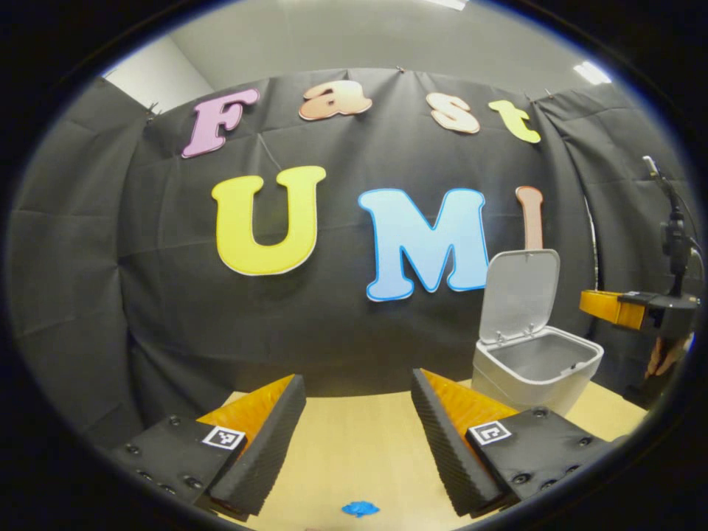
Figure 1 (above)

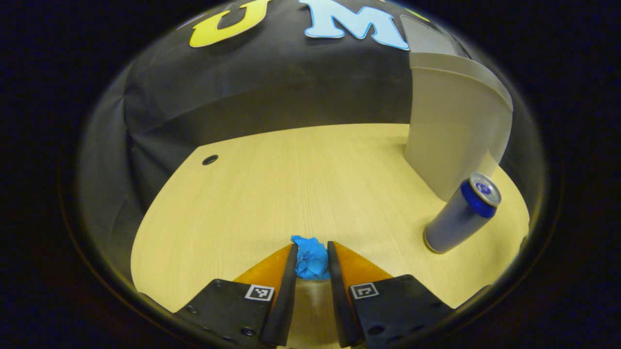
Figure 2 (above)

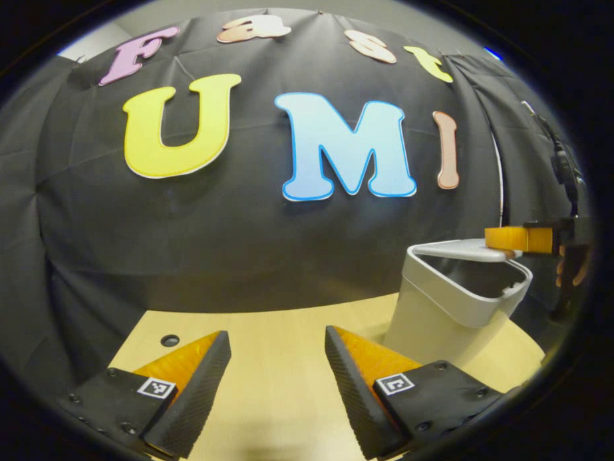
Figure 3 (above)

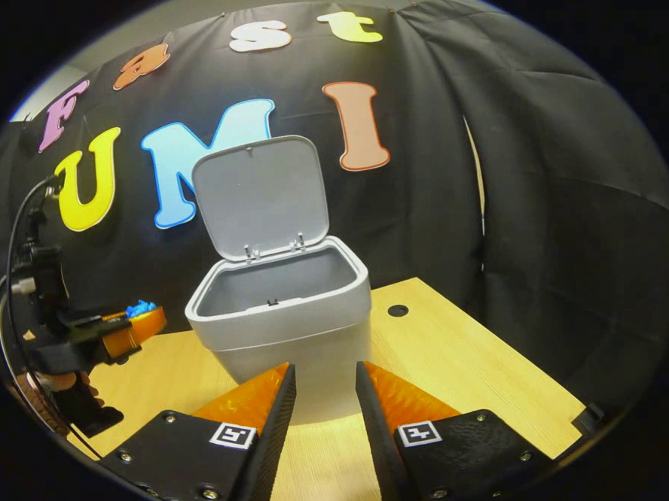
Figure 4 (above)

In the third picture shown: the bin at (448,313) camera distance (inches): 9.1
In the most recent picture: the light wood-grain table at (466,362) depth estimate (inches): 13.9
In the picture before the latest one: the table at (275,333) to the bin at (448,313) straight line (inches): 17.1
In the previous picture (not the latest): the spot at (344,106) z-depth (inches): 18.8
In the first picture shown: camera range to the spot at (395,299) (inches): 24.4
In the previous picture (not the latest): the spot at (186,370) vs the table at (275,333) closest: spot at (186,370)
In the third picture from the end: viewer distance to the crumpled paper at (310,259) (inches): 4.7
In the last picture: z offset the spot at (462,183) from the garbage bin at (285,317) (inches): 15.3
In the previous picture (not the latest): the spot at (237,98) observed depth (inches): 16.3
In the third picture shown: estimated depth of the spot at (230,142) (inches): 17.4
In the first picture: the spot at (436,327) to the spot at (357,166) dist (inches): 22.4
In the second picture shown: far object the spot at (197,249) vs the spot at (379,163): spot at (379,163)
